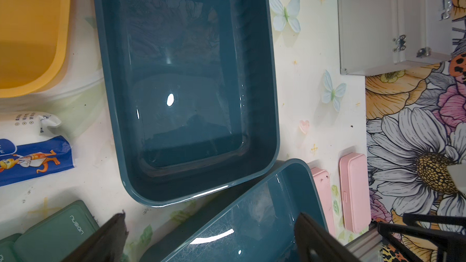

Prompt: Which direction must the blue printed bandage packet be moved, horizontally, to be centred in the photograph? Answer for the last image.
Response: right

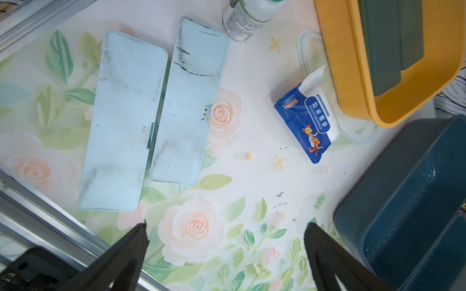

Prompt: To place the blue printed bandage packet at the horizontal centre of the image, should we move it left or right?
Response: left

